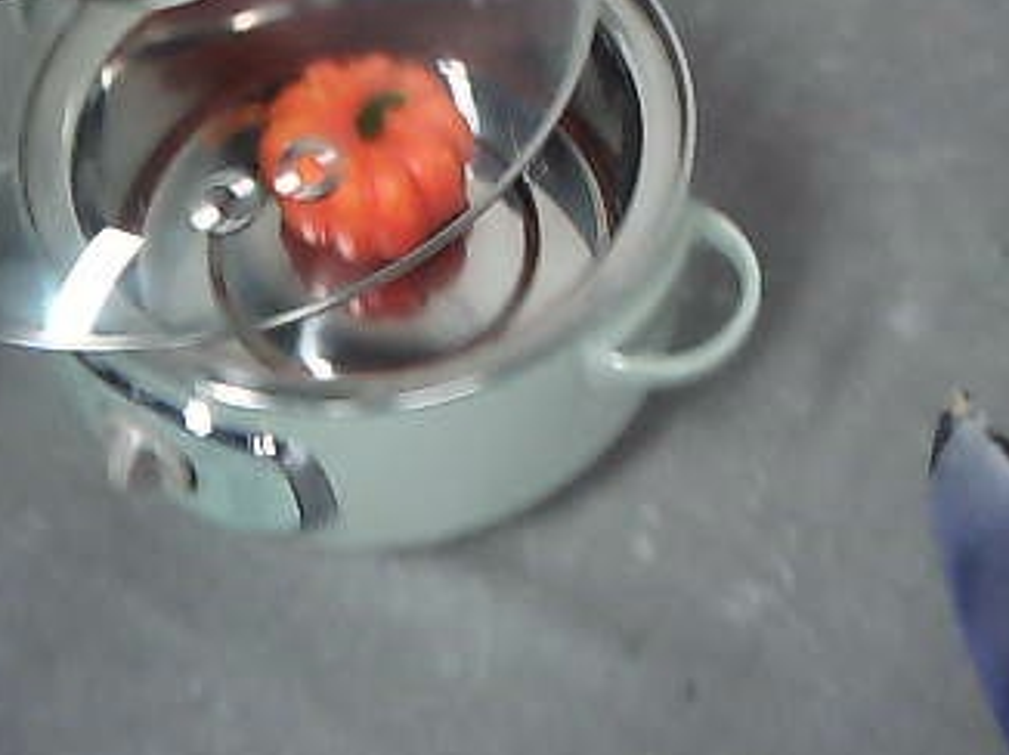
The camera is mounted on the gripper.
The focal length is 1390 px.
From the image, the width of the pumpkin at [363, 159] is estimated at 7.5 centimetres.
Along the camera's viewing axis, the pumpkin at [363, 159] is 50.7 centimetres out.
